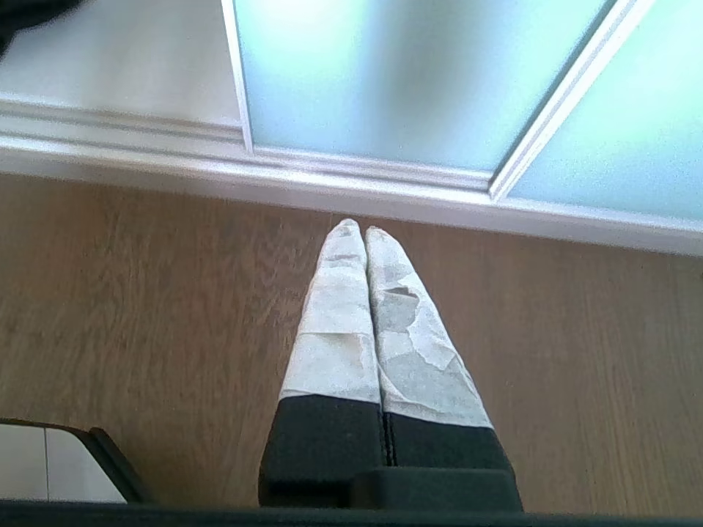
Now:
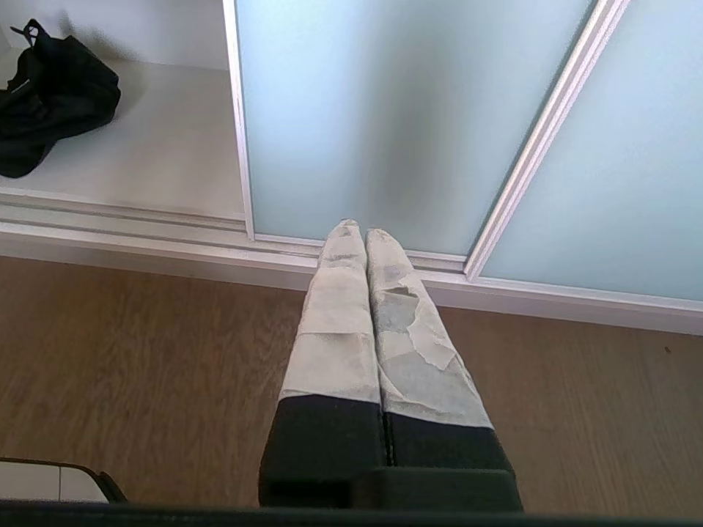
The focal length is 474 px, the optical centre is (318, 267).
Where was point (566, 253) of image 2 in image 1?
[610, 174]
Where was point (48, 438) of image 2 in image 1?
[45, 369]
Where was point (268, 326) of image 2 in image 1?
[271, 249]
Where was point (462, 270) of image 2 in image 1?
[487, 189]
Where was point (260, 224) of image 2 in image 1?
[259, 137]
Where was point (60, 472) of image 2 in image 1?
[45, 434]
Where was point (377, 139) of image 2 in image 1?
[400, 35]
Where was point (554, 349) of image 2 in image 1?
[580, 275]
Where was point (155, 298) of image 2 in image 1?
[146, 217]
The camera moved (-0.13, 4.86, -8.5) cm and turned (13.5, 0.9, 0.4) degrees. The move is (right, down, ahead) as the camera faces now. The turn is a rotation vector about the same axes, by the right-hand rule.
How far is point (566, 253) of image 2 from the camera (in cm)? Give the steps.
In image 1: (610, 174)
Lens distortion: small
With the camera's turn undone = (610, 174) rotated by (-13.5, -0.9, -0.4) degrees = (594, 285)
Disparity in y = 285 - 253 = 32 px
Pixels from centre = 285 - 267 = 18 px
Depth = (focal length * move down - pixels from centre * move ahead) / disparity = (474 * 4.86 - 18 * (-8.5)) / 32 = (2303.64 - (-153)) / 32 = 2456.64 / 32 = 76.8 cm
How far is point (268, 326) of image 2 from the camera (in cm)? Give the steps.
In image 1: (271, 249)
Lens distortion: small
With the camera's turn undone = (271, 249) rotated by (-13.5, -0.9, -0.4) degrees = (263, 362)
Disparity in y = 362 - 326 = 36 px
Pixels from centre = 362 - 267 = 95 px
Depth = (focal length * move down - pixels from centre * move ahead) / disparity = (474 * 4.86 - 95 * (-8.5)) / 36 = (2303.64 - (-807.5)) / 36 = 3111.14 / 36 = 86.4 cm
